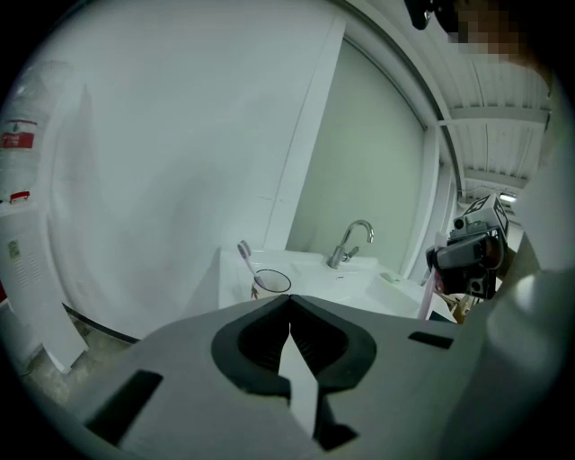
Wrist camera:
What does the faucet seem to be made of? Shiny metal, probably chrome-plated
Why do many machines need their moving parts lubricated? Lubrication reduces friction and wear between parts that rub together.
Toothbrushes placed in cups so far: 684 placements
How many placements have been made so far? 684 placements
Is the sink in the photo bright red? No, it's white.
Estimate depth: point (217, 148). about 37.8 centimeters
Which has the larger distance to the camera, point (208, 175) or the cup located at (271, 281)? point (208, 175)
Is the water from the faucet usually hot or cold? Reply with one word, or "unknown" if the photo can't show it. Unknown
Depth to point (397, 168), please. about 97.7 centimeters
